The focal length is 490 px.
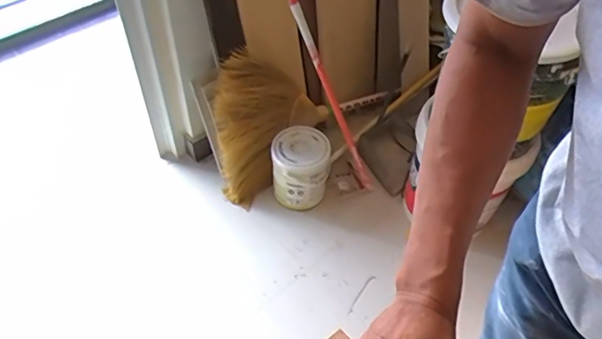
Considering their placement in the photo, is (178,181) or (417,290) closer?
(417,290)

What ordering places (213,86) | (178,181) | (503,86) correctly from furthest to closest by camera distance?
(178,181) → (213,86) → (503,86)

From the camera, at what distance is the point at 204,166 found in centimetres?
175.9

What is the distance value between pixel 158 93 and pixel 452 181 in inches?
55.71

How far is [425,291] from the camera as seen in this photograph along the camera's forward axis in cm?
43.5

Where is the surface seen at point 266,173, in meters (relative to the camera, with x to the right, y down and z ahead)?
(-0.115, 0.014, 1.627)

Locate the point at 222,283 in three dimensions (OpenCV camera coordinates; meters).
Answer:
(-0.226, 0.327, 1.422)

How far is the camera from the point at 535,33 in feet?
1.341

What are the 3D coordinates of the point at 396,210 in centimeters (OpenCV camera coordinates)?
(31.6, 13.4, 163.1)

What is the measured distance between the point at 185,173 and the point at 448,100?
4.620ft

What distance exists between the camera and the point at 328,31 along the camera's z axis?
1.489m

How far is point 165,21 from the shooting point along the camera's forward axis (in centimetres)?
141.4

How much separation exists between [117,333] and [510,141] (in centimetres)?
120.0

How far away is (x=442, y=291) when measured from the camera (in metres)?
0.425

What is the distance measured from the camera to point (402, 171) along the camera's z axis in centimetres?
164.0

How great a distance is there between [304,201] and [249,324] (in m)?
0.406

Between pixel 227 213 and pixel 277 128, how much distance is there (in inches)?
12.71

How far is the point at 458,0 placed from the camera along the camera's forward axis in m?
1.049

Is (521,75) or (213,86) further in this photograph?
(213,86)

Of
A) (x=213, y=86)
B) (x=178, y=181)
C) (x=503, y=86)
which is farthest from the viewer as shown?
(x=178, y=181)

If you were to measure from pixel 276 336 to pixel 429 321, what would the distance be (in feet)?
3.351

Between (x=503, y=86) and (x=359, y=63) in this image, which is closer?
(x=503, y=86)

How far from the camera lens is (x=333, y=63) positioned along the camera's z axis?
5.112 feet
